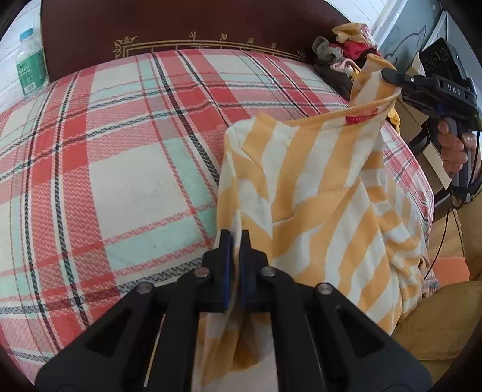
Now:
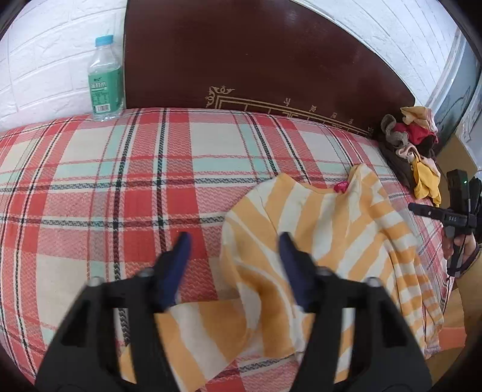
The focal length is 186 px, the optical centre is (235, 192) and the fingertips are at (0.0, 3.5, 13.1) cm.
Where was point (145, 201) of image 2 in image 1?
[47, 168]
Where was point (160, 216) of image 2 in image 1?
[56, 180]
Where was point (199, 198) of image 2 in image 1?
[90, 151]
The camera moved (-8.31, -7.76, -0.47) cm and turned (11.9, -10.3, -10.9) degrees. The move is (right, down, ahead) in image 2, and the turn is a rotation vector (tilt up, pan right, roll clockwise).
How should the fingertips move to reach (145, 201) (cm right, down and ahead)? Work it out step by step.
Same point in image 1: (47, 168)
Lens distortion: too large to triangulate
Estimated depth ≈ 18.5 cm
Right of the camera ≈ -9.8 cm
Down from the camera ≈ 1.0 cm
From the fingertips = (right, down, depth) - fingertips = (-9.8, 1.0, 18.5) - (0.0, 3.5, 13.1) = (-9.8, -2.5, 5.4) cm
Would the fingertips close on that exact spot? no
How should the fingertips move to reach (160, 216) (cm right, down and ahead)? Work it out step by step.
Same point in image 1: (56, 180)
Lens distortion: too large to triangulate
Estimated depth ≈ 17.9 cm
Right of the camera ≈ -7.8 cm
Down from the camera ≈ 2.5 cm
From the fingertips = (right, down, depth) - fingertips = (-7.8, 2.5, 17.9) - (0.0, 3.5, 13.1) = (-7.8, -1.0, 4.8) cm
Would the fingertips close on that exact spot? no
